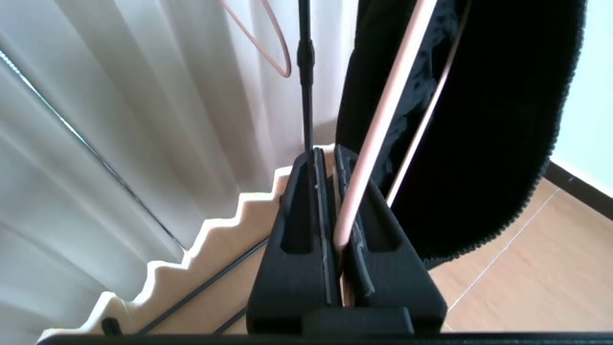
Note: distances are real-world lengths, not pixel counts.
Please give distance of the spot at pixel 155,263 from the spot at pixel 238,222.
Around 35.8 cm.
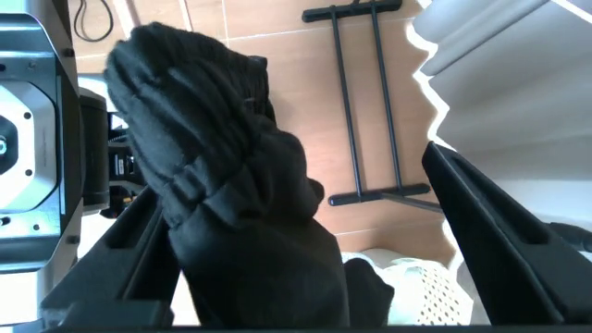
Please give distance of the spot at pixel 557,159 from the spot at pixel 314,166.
Around 76.0 cm.
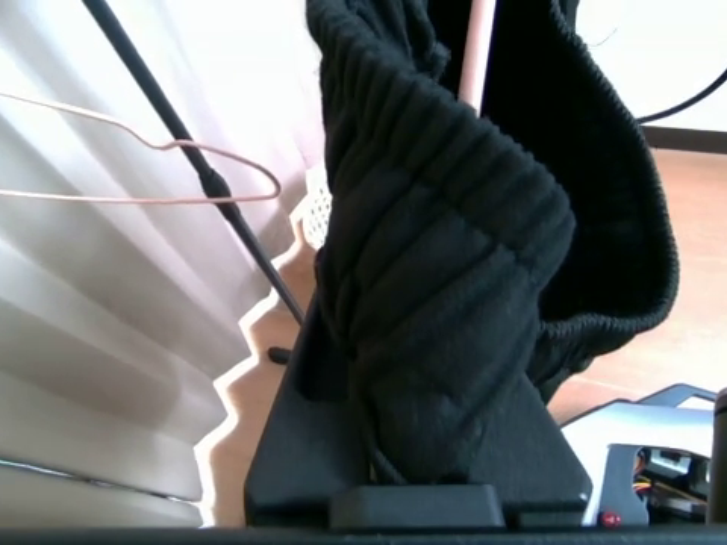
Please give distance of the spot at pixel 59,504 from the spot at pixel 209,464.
Around 49.0 cm.
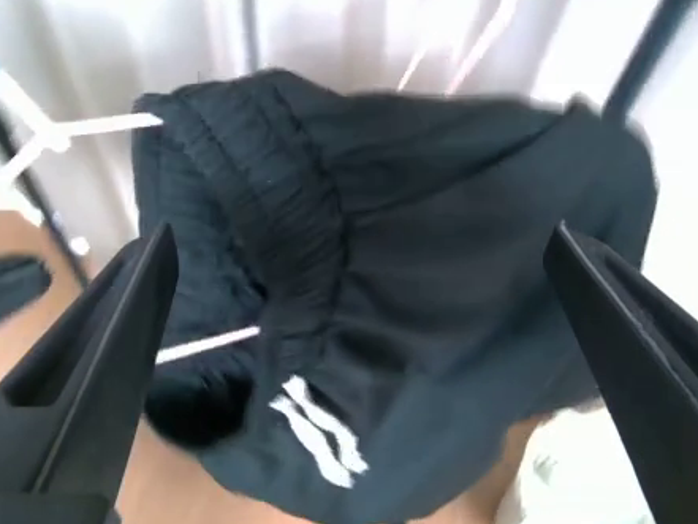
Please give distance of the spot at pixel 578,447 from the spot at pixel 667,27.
Around 101.6 cm.
